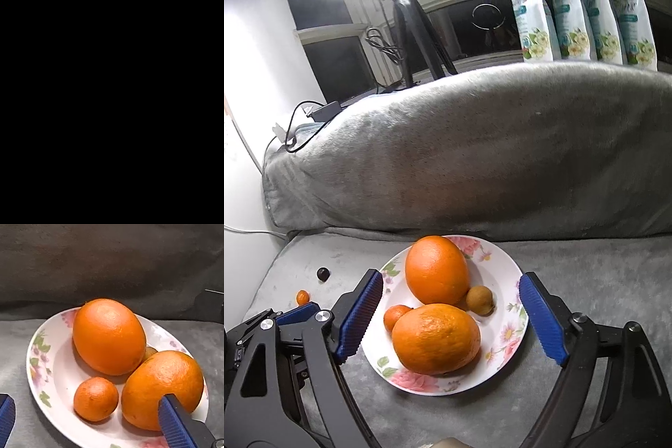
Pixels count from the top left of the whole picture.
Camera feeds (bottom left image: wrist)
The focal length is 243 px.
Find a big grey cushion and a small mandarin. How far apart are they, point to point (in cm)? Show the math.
Big grey cushion: pixel (12, 229), depth ~ 20.0 cm
Small mandarin: pixel (95, 399), depth ~ 18.1 cm
Difference across the image ~ 16.4 cm
Depth difference = 20.0 - 18.1 = 1.9 cm
Straight-line distance = sqrt(difference across the image**2 + depth difference**2) = sqrt(16.4**2 + 1.9**2) = 16.5 cm
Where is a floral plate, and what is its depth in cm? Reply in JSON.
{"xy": [51, 382], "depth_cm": 20.1}
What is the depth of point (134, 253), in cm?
25.9
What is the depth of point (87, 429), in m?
0.18
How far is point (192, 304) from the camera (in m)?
0.35
